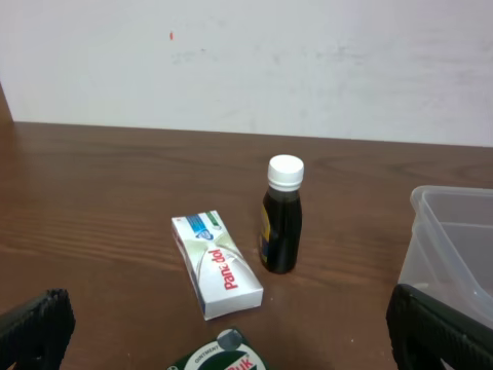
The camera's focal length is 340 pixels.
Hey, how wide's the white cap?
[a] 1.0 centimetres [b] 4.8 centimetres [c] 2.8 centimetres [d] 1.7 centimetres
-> c
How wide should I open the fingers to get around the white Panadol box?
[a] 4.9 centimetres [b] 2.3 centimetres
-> a
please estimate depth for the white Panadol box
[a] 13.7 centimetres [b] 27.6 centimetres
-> b
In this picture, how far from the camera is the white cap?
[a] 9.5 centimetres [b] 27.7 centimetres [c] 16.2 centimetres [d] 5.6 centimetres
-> b
